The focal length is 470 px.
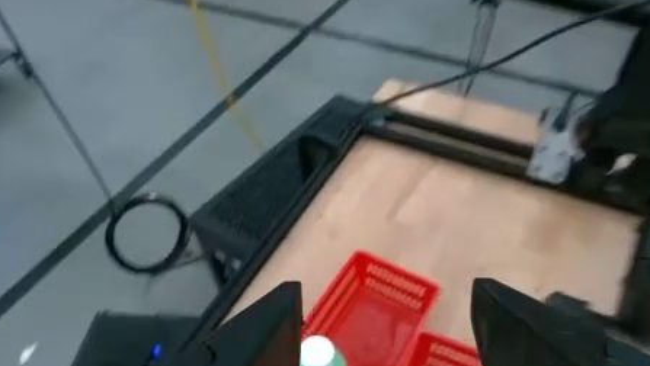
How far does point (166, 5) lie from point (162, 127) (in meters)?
1.320

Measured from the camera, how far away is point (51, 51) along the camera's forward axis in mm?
2846

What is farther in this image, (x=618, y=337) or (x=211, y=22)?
(x=211, y=22)

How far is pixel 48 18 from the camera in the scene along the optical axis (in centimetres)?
315.3

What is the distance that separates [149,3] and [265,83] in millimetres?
1317

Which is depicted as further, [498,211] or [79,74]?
[79,74]

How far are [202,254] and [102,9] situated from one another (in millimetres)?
2286

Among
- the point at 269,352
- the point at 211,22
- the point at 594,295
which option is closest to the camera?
the point at 269,352

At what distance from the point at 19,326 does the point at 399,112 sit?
4.822ft

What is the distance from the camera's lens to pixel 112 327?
97.3 cm

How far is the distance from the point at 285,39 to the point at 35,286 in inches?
72.15

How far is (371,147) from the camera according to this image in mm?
794

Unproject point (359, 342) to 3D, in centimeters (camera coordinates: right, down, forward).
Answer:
(4.1, 18.7, 54.2)

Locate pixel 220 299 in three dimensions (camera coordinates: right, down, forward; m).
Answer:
(-0.129, 0.145, 0.579)

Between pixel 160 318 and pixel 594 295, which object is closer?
pixel 594 295

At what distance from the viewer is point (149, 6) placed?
318.4 centimetres

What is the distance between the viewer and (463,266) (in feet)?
2.009

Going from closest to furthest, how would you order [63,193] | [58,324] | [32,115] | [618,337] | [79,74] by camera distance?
[618,337]
[58,324]
[63,193]
[32,115]
[79,74]

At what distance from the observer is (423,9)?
297.6cm

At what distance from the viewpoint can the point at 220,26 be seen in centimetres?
295.1

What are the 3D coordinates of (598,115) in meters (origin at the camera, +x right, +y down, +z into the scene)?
(0.364, -0.090, 0.619)

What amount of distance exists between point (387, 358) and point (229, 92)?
2.105 metres

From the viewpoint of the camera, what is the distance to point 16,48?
8.737ft
